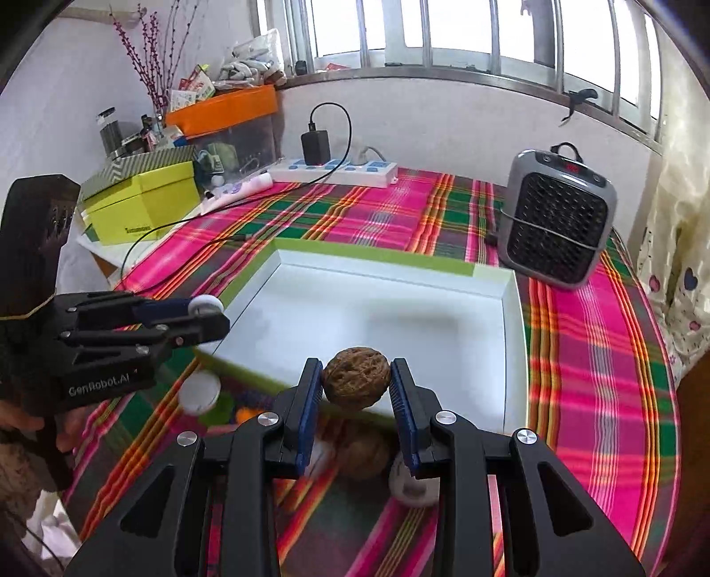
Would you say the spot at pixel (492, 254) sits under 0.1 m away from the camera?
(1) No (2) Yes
1

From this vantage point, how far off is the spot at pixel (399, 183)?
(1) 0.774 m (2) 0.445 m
2

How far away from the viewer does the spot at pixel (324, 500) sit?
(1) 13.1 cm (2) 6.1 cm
1

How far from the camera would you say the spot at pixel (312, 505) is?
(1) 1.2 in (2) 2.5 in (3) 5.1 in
3

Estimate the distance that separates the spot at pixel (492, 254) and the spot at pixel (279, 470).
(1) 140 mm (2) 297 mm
2

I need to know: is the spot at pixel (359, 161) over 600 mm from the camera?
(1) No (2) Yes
1

